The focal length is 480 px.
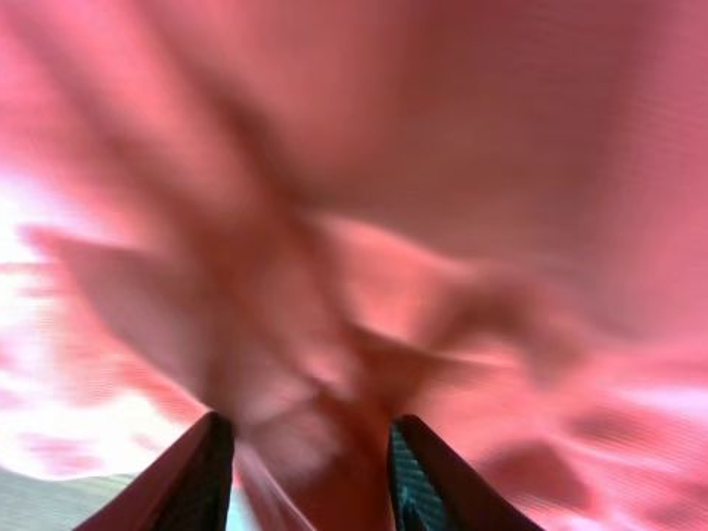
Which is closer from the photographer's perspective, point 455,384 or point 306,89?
point 306,89

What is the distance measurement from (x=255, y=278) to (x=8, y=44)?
0.06m

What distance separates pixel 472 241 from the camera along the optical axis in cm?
9.1

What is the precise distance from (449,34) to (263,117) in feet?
0.10

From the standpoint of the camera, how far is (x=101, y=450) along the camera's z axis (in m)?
0.14

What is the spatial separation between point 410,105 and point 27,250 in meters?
0.09

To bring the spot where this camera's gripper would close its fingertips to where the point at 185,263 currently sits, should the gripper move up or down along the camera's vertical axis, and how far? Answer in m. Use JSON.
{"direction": "up", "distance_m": 0.035}

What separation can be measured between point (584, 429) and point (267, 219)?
0.272 feet

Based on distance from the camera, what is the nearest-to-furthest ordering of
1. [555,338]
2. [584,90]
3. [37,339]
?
[584,90], [555,338], [37,339]

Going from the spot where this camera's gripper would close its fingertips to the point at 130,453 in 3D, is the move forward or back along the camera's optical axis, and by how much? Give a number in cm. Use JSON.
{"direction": "forward", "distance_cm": 4.0}

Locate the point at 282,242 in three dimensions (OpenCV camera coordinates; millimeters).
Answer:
(-15, -5, 95)

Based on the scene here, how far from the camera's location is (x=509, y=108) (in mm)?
78

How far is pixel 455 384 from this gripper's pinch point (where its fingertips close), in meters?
0.04

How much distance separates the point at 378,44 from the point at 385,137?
0.01 meters

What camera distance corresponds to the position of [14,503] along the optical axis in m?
0.21

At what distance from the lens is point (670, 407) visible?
0.10 m

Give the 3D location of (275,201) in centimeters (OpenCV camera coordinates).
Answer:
(-1.5, -1.2, 9.0)

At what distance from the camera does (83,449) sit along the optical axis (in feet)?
0.44

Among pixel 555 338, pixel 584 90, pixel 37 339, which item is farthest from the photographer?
pixel 37 339

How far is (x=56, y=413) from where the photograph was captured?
13.1 centimetres

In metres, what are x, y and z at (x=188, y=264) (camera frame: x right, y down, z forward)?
(-0.037, 0.000, 0.102)

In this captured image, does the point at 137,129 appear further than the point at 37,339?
No

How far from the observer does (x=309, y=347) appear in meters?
0.11

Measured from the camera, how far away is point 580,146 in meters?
0.08

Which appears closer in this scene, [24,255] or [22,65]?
[22,65]

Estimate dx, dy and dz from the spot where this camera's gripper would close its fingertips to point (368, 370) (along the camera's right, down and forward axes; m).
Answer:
(0.012, -0.011, 0.015)

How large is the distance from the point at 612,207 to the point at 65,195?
105mm
